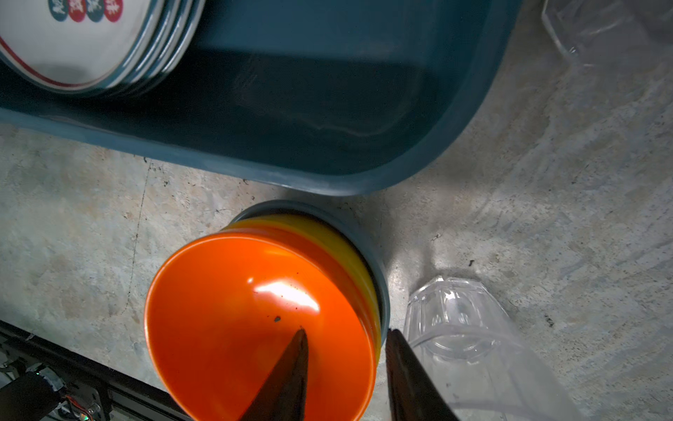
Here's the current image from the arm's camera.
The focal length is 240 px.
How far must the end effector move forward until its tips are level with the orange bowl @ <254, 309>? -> 38 mm
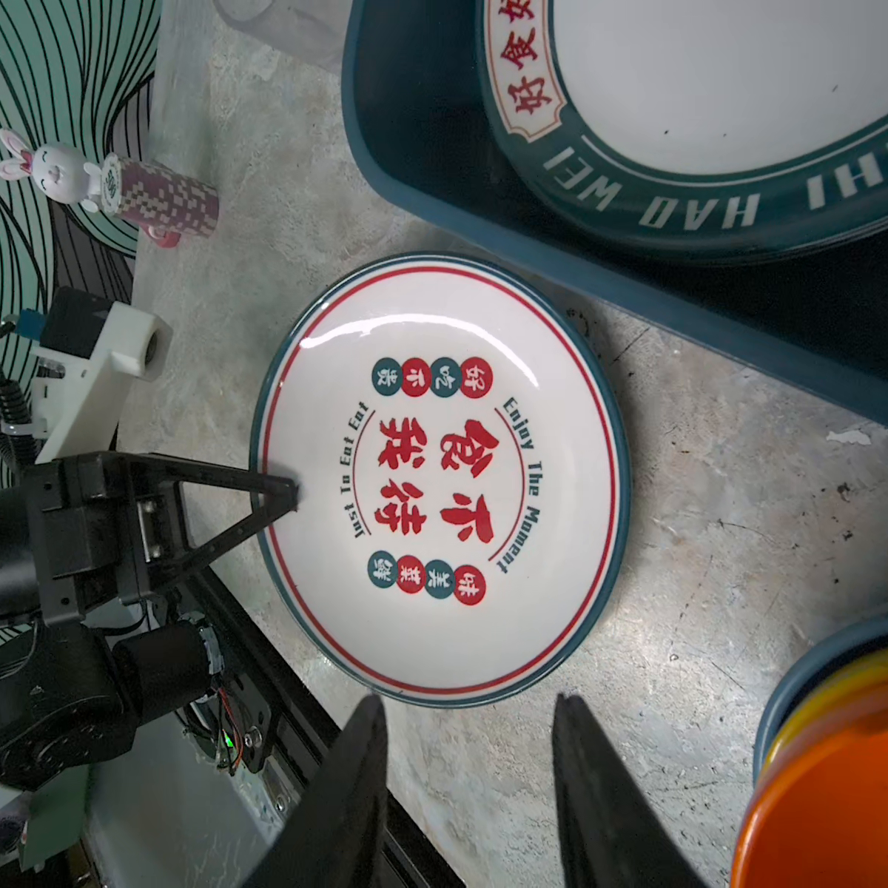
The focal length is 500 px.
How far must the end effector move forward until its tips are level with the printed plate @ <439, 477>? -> 156 mm
